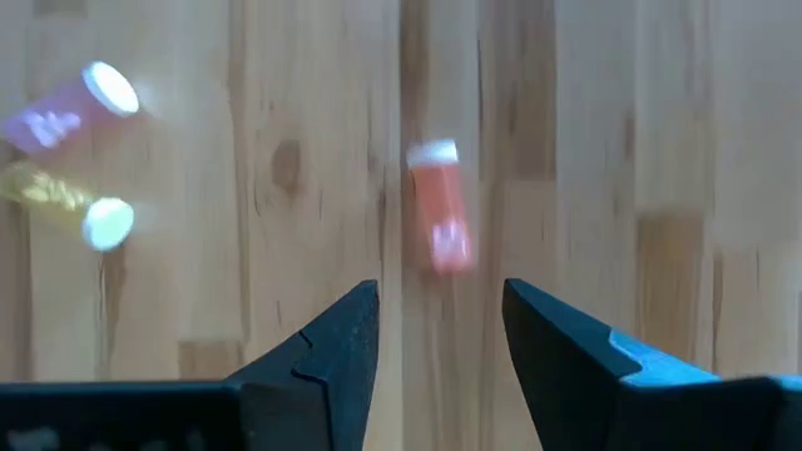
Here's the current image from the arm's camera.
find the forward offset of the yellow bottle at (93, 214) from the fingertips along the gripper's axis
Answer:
4.4 inches.
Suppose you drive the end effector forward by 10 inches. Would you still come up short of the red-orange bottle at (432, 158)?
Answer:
No.
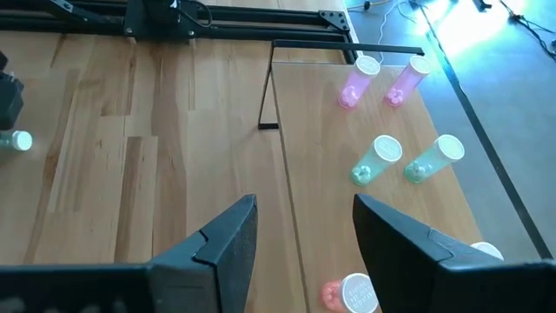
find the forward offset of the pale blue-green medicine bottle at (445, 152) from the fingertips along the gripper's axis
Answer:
5.7 inches.
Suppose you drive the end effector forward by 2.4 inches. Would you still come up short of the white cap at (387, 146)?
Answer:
Yes.
